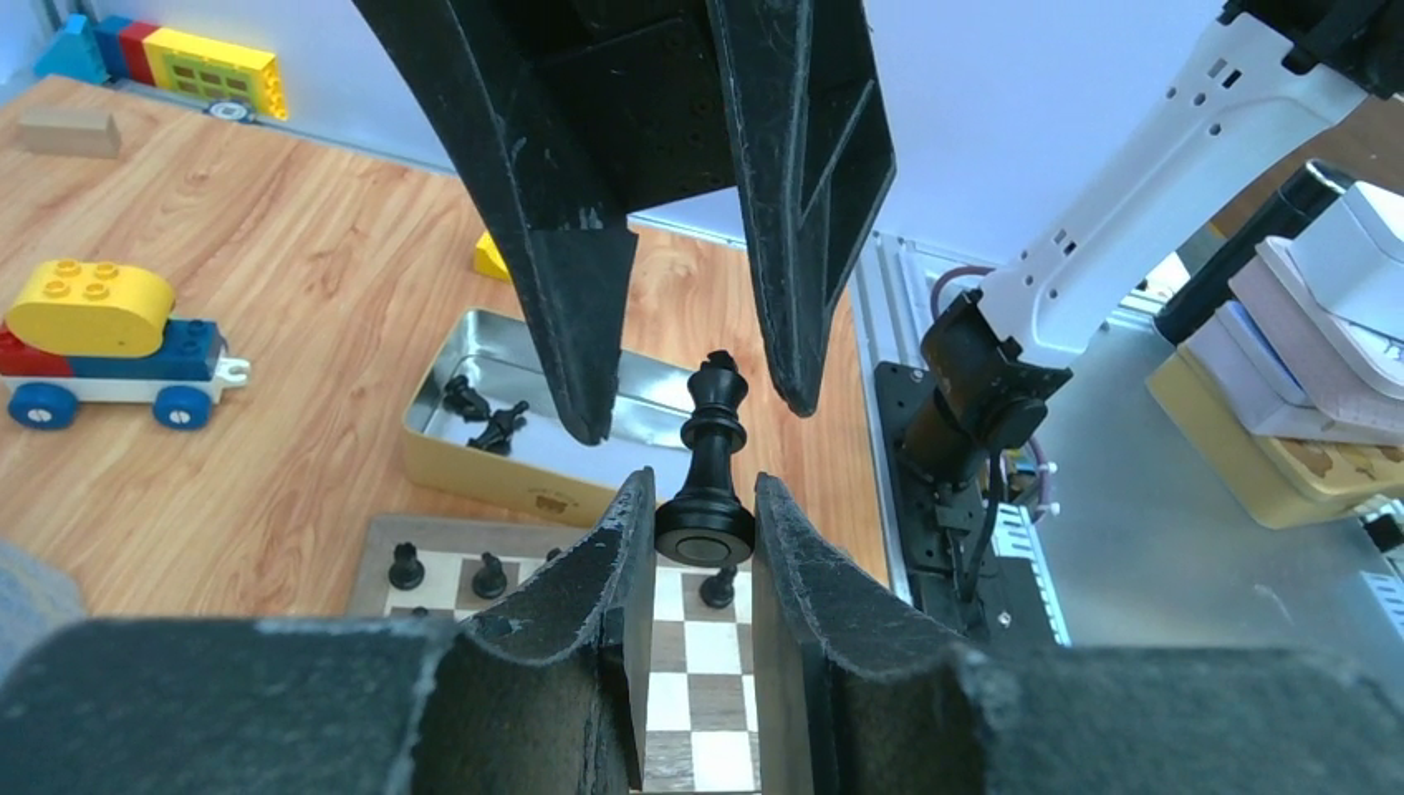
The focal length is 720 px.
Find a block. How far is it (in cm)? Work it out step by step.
Position in the image: (90, 310)
Edges: (88, 354), (90, 261)
Span in pixels = sqrt((90 - 88)^2 + (354 - 261)^2) = 93 px
True span: about 4.9 cm
Depth = focal length * true span / span in pixels = 720 * 4.9 / 93 = 37.9 cm
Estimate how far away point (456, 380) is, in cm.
47.3
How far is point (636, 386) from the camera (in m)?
0.513
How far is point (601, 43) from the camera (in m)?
0.164
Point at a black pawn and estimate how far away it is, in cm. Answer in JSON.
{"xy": [406, 570], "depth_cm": 36.6}
